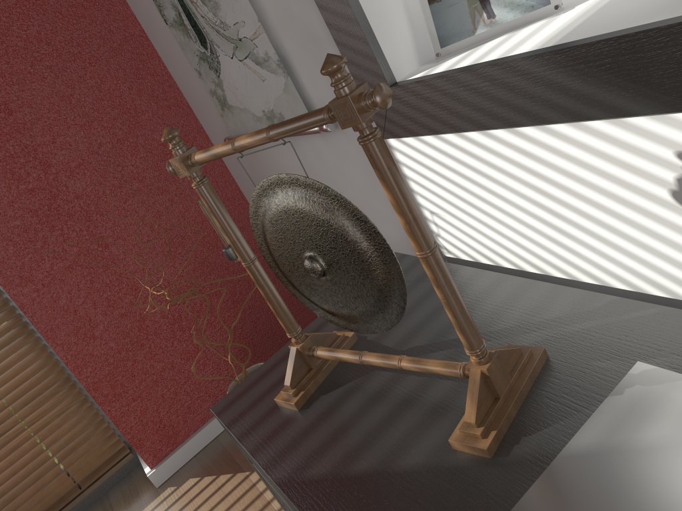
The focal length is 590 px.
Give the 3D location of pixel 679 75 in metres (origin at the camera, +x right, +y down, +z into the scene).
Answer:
(0.36, -0.19, 0.63)

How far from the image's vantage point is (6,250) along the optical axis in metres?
1.84

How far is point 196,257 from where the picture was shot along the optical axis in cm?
214

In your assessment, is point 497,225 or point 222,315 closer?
point 497,225

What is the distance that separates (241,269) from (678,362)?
1.71 meters

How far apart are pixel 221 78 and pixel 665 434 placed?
4.55 ft

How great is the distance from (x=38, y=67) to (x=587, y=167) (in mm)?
1682

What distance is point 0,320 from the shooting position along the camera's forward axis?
6.59ft

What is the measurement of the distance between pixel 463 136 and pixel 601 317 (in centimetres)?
37

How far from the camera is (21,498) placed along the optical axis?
210 centimetres

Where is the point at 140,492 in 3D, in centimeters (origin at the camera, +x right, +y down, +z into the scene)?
(-73, 87, 217)

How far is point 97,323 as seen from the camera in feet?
6.55

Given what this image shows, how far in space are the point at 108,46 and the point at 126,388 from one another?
115 cm

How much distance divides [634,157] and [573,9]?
0.25 metres

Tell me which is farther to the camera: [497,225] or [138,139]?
[138,139]

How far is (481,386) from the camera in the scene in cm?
76

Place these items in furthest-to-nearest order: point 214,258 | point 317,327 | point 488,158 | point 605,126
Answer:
point 214,258, point 317,327, point 488,158, point 605,126

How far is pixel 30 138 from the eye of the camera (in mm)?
1834

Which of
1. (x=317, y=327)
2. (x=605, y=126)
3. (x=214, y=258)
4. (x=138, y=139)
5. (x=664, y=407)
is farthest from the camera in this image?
(x=214, y=258)

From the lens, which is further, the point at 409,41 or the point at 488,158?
the point at 409,41

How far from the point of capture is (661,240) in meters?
0.81

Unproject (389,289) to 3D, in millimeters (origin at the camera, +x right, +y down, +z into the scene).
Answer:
(66, 46, 791)

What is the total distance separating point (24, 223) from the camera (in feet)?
6.08
